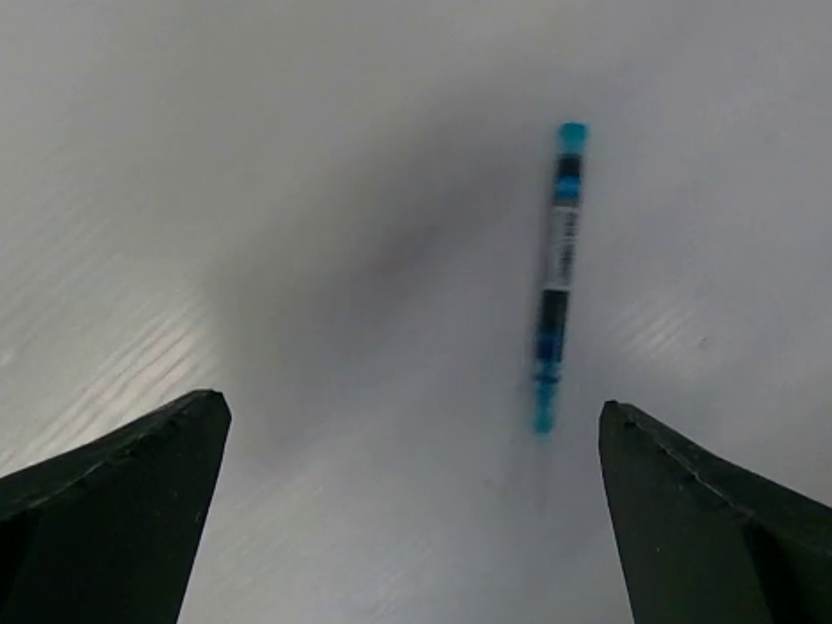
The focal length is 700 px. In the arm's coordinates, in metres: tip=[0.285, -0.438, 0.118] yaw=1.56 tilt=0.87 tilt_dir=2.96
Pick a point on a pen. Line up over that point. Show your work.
Pen: at (556, 268)
Spot straight below the gripper: (365, 377)
Gap right in the image ≈ 0.067 m
Gap up in the image ≈ 0.039 m
Image right, in the arm's axes = (cos(yaw), sin(yaw)) = (cos(1.56), sin(1.56)) = (0.011, 1.000)
Image up, in the arm's axes = (-sin(yaw), cos(yaw)) = (-1.000, 0.011)
Move = gap right * image right + gap up * image up = 0.067 * (0.011, 1.000) + 0.039 * (-1.000, 0.011) = (-0.038, 0.067) m
Target = tip + move = (0.285, -0.438) + (-0.038, 0.067) = (0.247, -0.371) m
Distance to move = sqrt((-0.038)^2 + 0.067^2) = 0.077 m
Lined up to begin with (within 0.02 m)? 0.077 >= 0.02, so no
